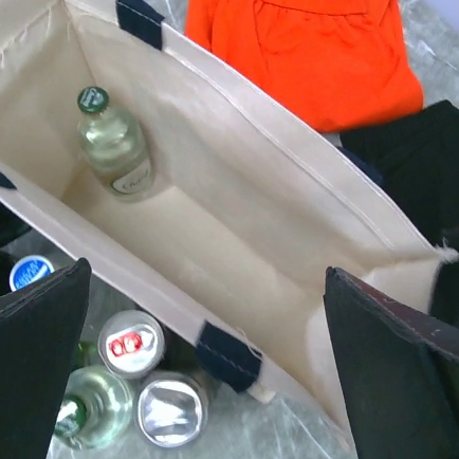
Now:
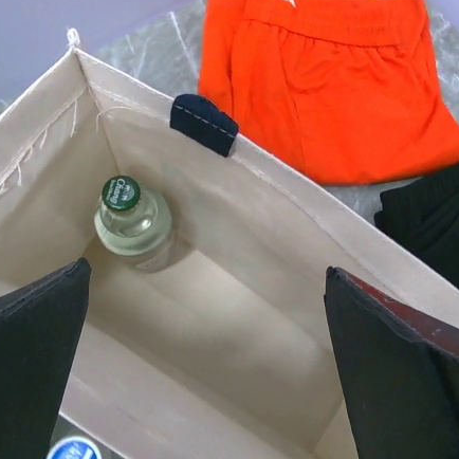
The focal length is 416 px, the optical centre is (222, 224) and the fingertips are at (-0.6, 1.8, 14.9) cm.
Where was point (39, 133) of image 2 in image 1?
[20, 30]
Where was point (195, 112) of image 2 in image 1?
[133, 7]
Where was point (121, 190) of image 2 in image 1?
[92, 96]
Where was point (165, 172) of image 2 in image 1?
[135, 95]
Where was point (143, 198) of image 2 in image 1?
[113, 109]
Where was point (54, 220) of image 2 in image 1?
[41, 125]
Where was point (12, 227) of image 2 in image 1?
[1, 112]
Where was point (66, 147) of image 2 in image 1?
[44, 50]
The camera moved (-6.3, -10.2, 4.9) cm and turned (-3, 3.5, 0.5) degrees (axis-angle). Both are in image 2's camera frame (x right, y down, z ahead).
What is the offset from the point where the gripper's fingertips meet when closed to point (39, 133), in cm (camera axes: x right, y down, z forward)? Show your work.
In image 1: (20, 30)
Lens distortion: small
Without the rotation = (20, 30) rotated by (3, -3.5, -0.5) degrees = (-20, -2)
Shift in y = -2 - 133 = -135 px
Pixels from centre = -2 - 224 = -226 px
Depth = (focal length * move down - pixels from centre * move ahead) / shift = (416 * (-10.2) - (-226) * 4.9) / (-135) = (-4243.2 - (-1107.4)) / (-135) = -3135.8 / (-135) = 23.2 cm
Right of the camera = (x - centre x) * depth / focal length = (39 - 222) * 23.2 / 416 = -10.2 cm
Down from the camera = (y - centre y) * depth / focal length = (133 - 224) * 23.2 / 416 = -5.1 cm
Offset = (right, down, depth) - fingertips = (-10.2, -5.1, 23.2) - (-0.6, 1.8, 14.9) = (-9.6, -6.9, 8.3) cm
Between the fingers? no
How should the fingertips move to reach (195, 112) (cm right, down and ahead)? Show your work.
In image 1: (133, 7)
Lens distortion: small
Without the rotation = (133, 7) rotated by (3, -3.5, -0.5) degrees = (101, -24)
Shift in y = -24 - 112 = -136 px
Pixels from centre = -24 - 224 = -248 px
Depth = (focal length * move down - pixels from centre * move ahead) / shift = (416 * (-10.2) - (-248) * 4.9) / (-136) = (-4243.2 - (-1215.2)) / (-136) = -3028 / (-136) = 22.3 cm
Right of the camera = (x - centre x) * depth / focal length = (195 - 222) * 22.3 / 416 = -1.4 cm
Down from the camera = (y - centre y) * depth / focal length = (112 - 224) * 22.3 / 416 = -6.0 cm
Offset = (right, down, depth) - fingertips = (-1.4, -6.0, 22.3) - (-0.6, 1.8, 14.9) = (-0.8, -7.8, 7.4) cm
Between the fingers? no
